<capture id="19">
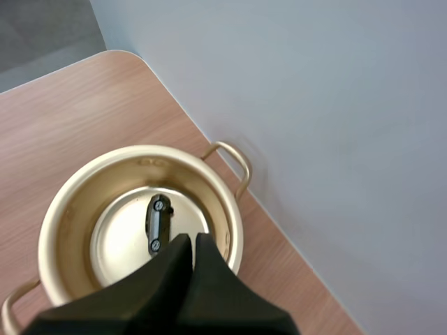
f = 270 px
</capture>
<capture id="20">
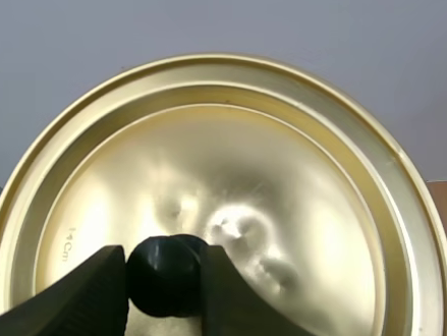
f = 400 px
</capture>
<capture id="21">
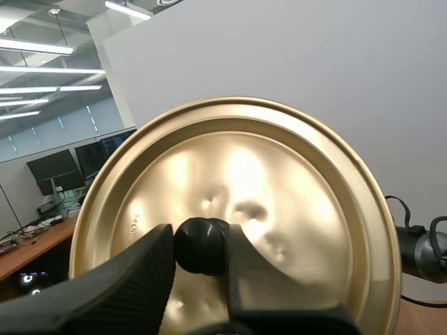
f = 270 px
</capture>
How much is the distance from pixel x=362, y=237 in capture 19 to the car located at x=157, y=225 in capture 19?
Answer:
My estimate is 18.8 cm.
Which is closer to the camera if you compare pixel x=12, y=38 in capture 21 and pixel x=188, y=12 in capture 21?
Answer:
Pixel x=188, y=12 in capture 21 is closer.
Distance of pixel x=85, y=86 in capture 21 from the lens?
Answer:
It's 421.9 cm away.
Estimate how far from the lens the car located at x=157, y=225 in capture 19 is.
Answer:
The car located at x=157, y=225 in capture 19 sits about 27.6 cm away.
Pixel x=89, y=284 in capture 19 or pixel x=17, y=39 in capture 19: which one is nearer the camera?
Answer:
Should be pixel x=89, y=284 in capture 19.
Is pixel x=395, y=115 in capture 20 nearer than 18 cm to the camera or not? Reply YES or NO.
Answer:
NO
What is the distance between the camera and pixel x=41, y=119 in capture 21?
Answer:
Depth: 386.0 cm.
